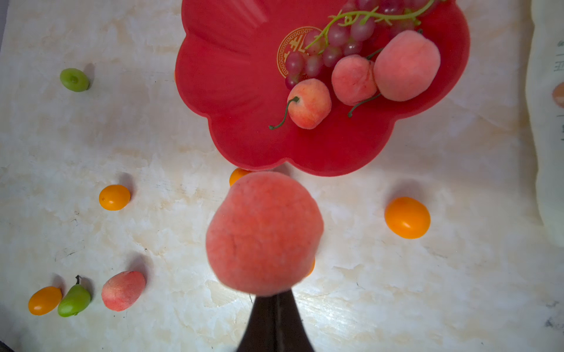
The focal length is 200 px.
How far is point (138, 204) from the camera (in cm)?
27.2
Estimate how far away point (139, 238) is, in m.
0.268
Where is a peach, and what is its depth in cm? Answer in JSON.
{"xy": [408, 61], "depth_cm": 13.2}
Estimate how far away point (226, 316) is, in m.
0.228
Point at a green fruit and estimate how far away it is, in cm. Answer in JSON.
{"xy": [75, 302], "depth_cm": 26.7}
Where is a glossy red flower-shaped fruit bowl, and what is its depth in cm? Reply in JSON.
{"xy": [241, 34], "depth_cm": 23.1}
